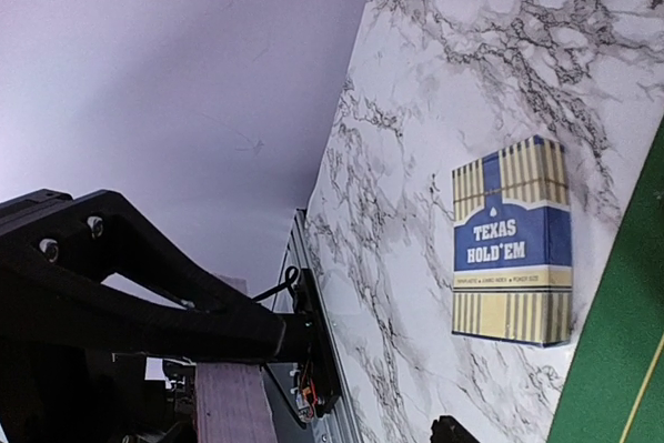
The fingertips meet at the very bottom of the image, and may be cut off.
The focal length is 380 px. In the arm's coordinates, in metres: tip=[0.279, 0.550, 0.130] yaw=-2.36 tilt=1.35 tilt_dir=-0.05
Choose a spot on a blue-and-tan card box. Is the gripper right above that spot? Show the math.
Blue-and-tan card box: at (511, 194)
Spot straight below the gripper: (574, 397)
Error right in the picture ≈ -0.003 m
Error up in the picture ≈ 0.092 m
Picture right, in the arm's axes = (cos(yaw), sin(yaw)) = (cos(-2.36), sin(-2.36)) = (-0.710, -0.704)
Picture up, in the arm's axes = (-sin(yaw), cos(yaw)) = (0.704, -0.710)
Move = error right * picture right + error up * picture up = -0.003 * (-0.710, -0.704) + 0.092 * (0.704, -0.710) = (0.067, -0.063) m
Target = tip + move = (0.279, 0.550) + (0.067, -0.063) = (0.346, 0.487) m
Length of the move = sqrt(0.067^2 + (-0.063)^2) = 0.092 m
Lined up (within 0.02 m)? 0.092 >= 0.02, so no
